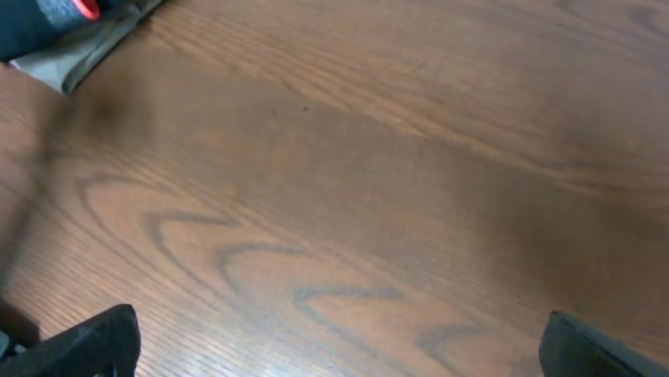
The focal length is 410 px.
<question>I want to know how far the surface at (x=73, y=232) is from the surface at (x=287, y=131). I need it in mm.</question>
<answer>Roughly 278 millimetres in a straight line.</answer>
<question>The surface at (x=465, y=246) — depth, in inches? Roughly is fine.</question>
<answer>Approximately 17 inches.</answer>
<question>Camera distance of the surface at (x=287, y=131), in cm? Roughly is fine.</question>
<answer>Somewhere near 50 centimetres.</answer>
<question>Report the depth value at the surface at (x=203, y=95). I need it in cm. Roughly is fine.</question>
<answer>About 53 centimetres.</answer>
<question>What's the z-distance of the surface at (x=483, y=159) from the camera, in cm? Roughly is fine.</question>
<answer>It's 46 centimetres away.</answer>
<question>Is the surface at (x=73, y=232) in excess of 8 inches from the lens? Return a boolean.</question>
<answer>True</answer>
